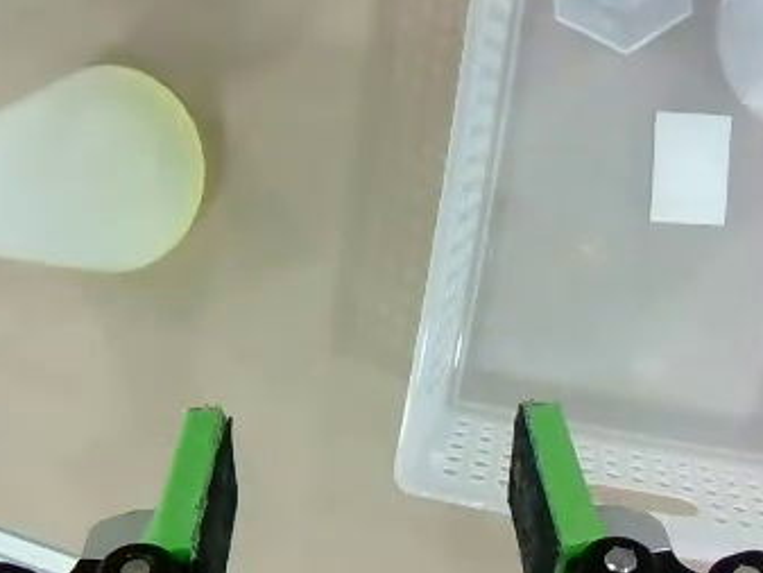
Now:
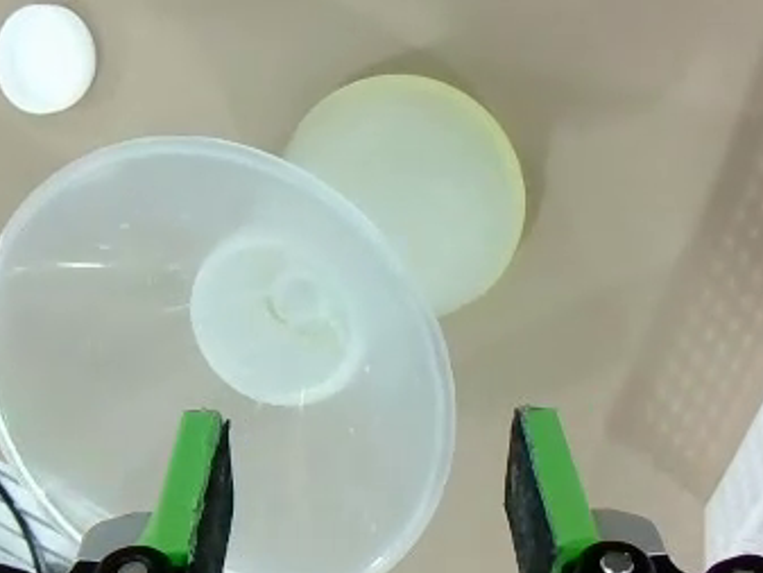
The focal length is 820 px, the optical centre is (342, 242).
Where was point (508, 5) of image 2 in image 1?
out of view
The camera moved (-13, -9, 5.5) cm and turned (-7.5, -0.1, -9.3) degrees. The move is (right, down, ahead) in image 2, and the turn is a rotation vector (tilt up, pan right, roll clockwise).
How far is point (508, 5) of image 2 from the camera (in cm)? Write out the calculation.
Same point in image 1: out of view, so can't triangulate
Depth ≈ 32.3 cm
